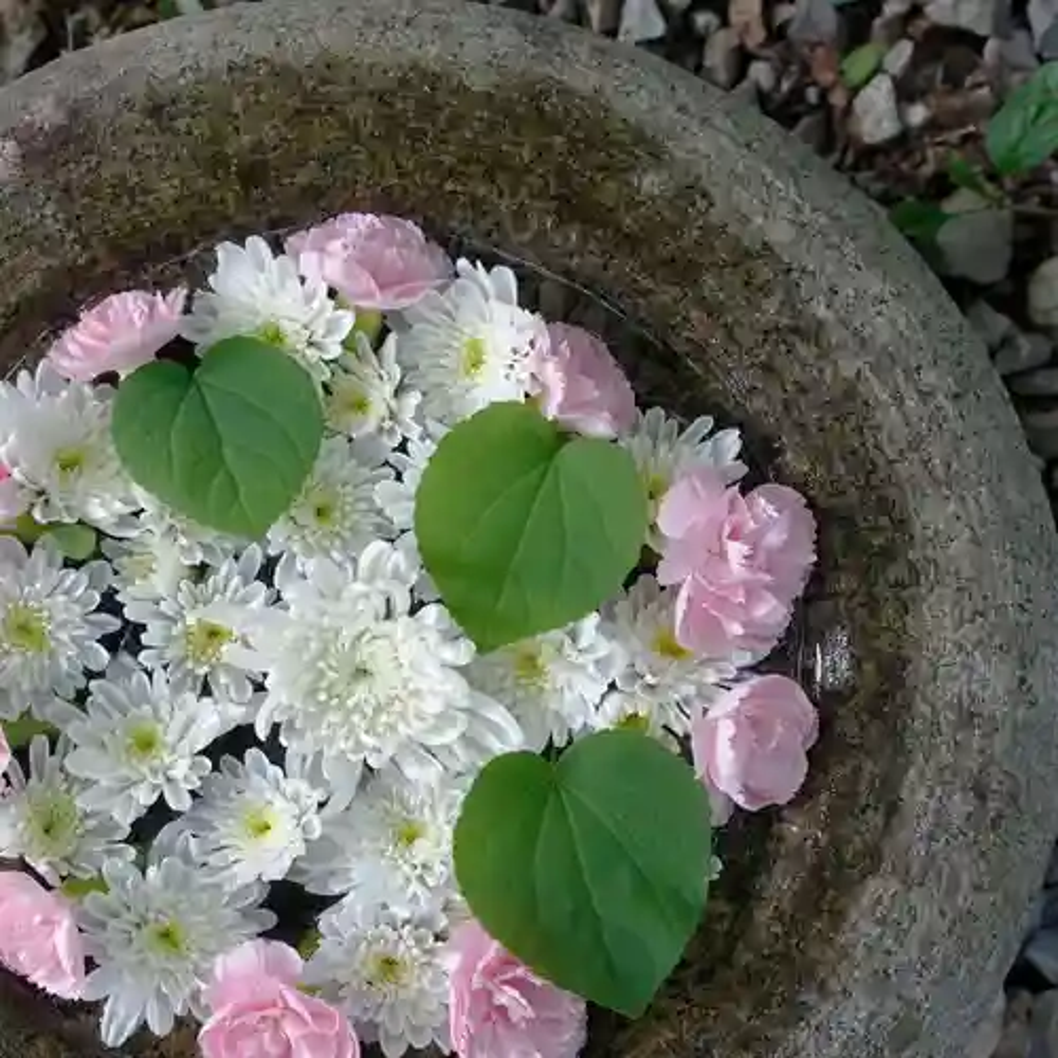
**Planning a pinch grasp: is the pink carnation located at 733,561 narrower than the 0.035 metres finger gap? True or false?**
False.

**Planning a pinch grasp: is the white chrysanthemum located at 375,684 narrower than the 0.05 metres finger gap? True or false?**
False.

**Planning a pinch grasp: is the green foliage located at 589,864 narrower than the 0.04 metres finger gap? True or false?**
False.

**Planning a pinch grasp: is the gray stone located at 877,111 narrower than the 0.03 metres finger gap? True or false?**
True.

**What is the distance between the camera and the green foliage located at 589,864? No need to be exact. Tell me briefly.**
The camera is separated from the green foliage located at 589,864 by 69 centimetres.

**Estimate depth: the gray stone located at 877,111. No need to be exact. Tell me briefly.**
Looking through the camera, the gray stone located at 877,111 is about 102 centimetres away.

